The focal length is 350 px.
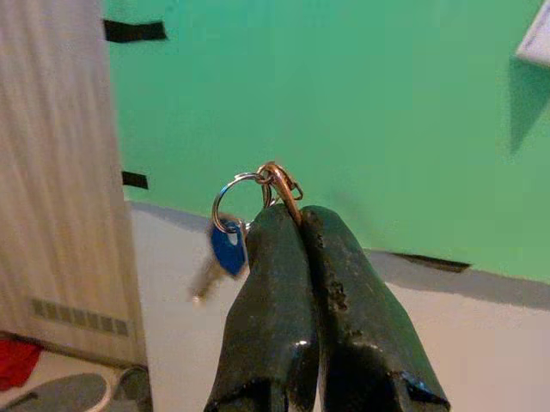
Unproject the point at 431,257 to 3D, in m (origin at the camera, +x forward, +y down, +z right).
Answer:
(0.345, 0.056, 0.159)

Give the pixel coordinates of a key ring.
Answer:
[248, 192]

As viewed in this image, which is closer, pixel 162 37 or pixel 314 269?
pixel 314 269

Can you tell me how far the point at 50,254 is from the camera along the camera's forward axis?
69.1cm

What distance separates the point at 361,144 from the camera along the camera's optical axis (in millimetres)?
302

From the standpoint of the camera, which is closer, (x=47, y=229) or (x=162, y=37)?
(x=162, y=37)

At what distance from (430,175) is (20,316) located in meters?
0.915

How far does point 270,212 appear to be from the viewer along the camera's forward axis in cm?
8.7

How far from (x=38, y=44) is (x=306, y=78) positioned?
0.428m

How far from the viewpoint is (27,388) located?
809 mm

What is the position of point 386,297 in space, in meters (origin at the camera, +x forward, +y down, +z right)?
(0.063, 0.017, 0.021)

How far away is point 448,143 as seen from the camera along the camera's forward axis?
287 mm

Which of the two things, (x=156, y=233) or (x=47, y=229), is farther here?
(x=47, y=229)

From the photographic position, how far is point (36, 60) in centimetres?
50.1

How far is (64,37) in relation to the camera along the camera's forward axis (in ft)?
1.567

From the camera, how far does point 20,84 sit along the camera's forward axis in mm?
524

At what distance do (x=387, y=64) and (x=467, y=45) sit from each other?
5.7 cm

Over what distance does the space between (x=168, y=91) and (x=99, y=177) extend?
34.1 cm
